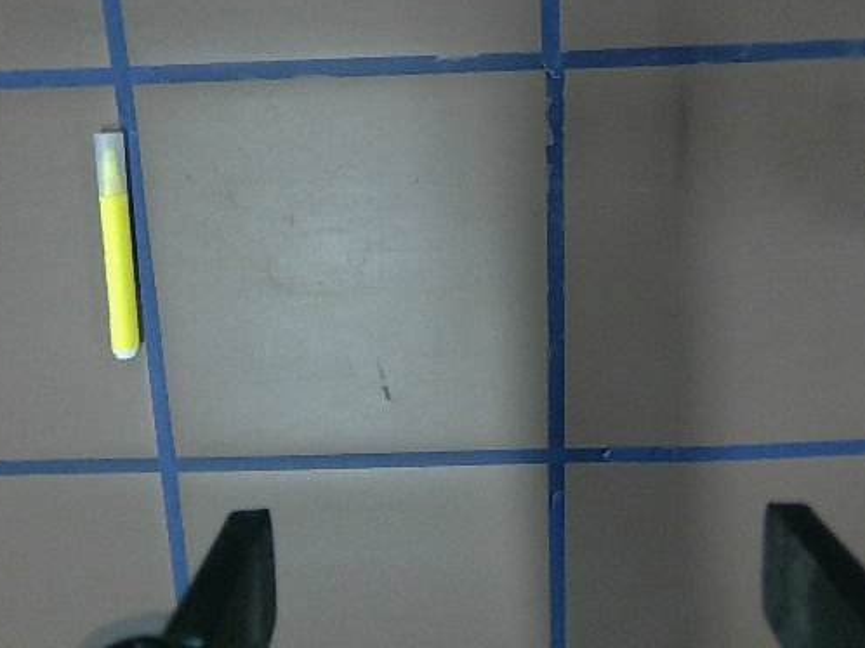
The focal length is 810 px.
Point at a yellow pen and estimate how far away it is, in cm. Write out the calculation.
Location: (108, 143)
Edges: (108, 132), (126, 359)
Span in the image = √((126 − 108)² + (359 − 132)²) = 228 px
Physical span ≈ 13.3 cm
Depth = focal length × physical span / span in the image = 810 × 13.3 / 228 = 47.2 cm
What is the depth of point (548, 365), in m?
0.486
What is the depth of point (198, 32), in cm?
44.6
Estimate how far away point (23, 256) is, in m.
0.475
